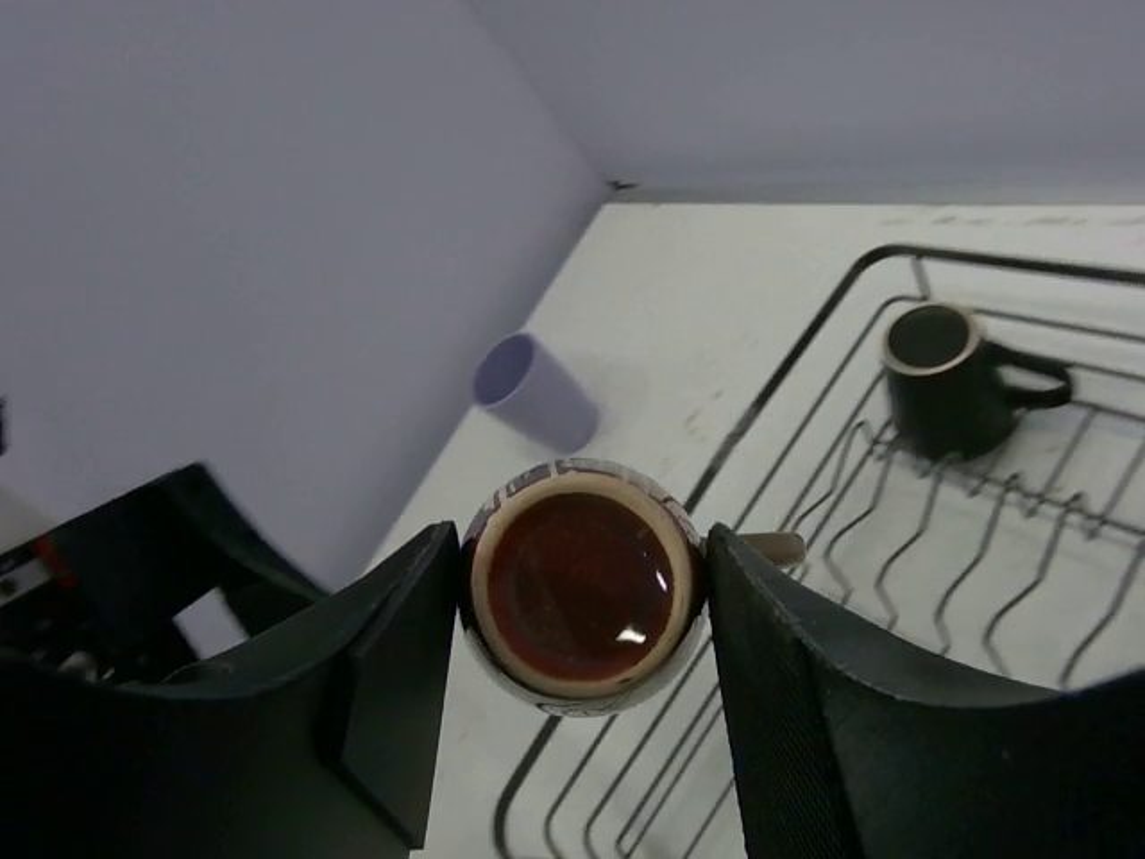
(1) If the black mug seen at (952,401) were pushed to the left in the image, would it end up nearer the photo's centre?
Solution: yes
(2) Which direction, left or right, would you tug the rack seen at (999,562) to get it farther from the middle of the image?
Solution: right
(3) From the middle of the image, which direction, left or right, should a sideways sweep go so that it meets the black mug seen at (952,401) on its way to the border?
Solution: right
